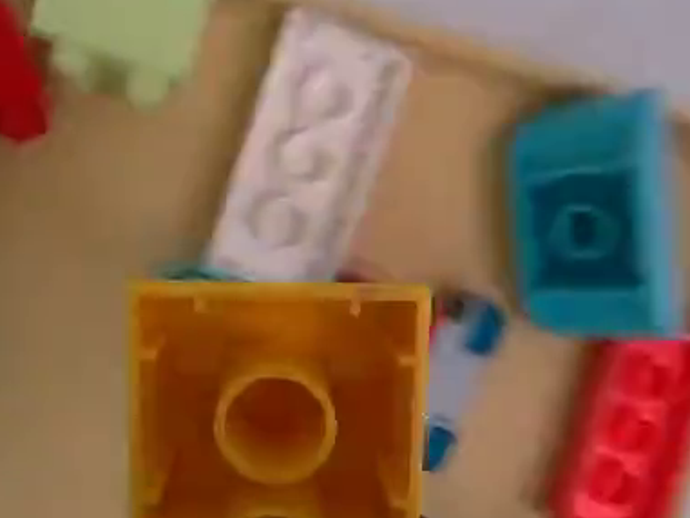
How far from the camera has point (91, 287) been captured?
17.4 centimetres

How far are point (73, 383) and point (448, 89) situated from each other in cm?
12.5

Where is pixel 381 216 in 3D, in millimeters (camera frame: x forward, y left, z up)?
(193, -9, 11)

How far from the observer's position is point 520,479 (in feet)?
0.696

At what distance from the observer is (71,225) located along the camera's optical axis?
0.171 m

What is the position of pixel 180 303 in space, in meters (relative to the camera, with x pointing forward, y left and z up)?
(0.072, 0.017, -0.005)

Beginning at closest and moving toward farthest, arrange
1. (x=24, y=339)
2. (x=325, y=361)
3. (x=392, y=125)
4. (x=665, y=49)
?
(x=325, y=361)
(x=24, y=339)
(x=392, y=125)
(x=665, y=49)

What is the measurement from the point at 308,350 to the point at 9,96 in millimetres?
98

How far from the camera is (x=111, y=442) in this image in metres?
0.178

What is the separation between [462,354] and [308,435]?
11.9 cm

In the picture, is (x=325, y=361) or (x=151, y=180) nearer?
(x=325, y=361)

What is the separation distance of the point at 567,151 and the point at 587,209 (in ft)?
0.050

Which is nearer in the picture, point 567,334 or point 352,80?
point 352,80

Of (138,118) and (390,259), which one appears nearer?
(138,118)

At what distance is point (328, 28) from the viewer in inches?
6.79

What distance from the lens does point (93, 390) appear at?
6.92 inches

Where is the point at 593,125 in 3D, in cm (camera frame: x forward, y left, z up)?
(18.1, -6.0, 3.2)

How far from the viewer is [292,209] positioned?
0.173 meters

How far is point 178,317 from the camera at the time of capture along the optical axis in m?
0.073

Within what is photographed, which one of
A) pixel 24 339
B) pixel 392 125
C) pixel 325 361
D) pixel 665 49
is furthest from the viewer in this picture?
pixel 665 49

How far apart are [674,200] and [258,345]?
0.175 meters

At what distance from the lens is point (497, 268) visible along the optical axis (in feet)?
0.667
